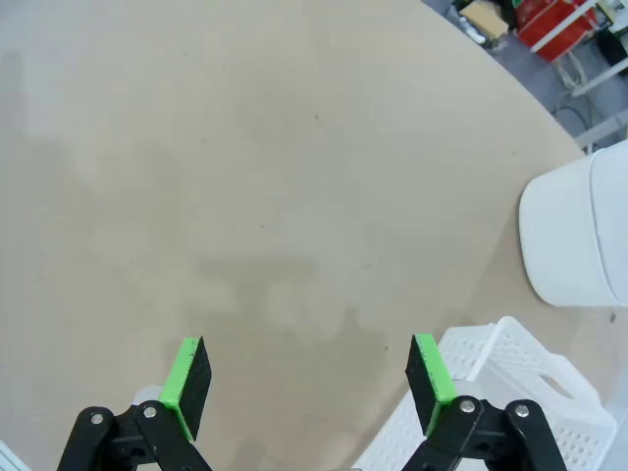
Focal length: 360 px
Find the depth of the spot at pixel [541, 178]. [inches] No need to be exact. 11 in
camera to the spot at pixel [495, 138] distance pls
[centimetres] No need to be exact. 30 cm
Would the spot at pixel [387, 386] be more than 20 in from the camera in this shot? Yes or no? no
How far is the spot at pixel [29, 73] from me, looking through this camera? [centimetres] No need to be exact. 23 cm
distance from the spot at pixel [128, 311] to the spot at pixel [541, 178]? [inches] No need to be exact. 14 in
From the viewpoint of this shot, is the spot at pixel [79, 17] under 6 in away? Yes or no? no
